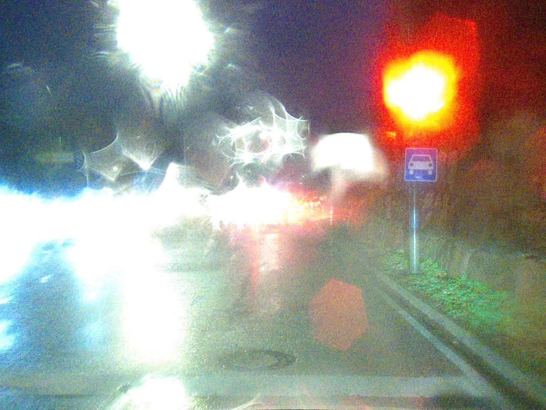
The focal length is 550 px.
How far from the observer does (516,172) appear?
295 inches

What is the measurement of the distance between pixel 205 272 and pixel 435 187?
5444 mm

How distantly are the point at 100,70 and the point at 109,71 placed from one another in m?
0.29

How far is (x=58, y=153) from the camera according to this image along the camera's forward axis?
1965 cm

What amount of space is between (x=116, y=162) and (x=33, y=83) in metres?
3.73

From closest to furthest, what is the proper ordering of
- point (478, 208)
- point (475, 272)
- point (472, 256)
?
point (475, 272), point (478, 208), point (472, 256)

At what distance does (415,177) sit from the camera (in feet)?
34.0

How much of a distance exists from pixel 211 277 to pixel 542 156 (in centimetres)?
652

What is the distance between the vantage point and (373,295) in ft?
34.3

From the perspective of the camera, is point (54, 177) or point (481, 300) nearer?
point (481, 300)

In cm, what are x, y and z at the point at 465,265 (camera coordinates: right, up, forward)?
(314, -94, 886)

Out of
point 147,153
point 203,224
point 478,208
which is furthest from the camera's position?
point 147,153

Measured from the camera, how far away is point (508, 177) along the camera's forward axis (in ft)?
25.0

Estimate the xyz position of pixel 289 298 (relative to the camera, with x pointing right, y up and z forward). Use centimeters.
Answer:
(26, -140, 872)

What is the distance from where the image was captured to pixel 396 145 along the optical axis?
410 inches

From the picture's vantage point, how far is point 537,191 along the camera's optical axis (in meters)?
6.66

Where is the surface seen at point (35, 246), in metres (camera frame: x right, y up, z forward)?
(-8.21, -1.35, 19.39)

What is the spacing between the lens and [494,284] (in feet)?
24.8

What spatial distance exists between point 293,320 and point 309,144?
18.2 m

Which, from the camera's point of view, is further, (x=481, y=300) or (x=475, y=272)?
(x=475, y=272)

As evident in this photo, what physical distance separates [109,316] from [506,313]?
495 cm

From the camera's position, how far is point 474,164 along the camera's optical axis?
10.1 m
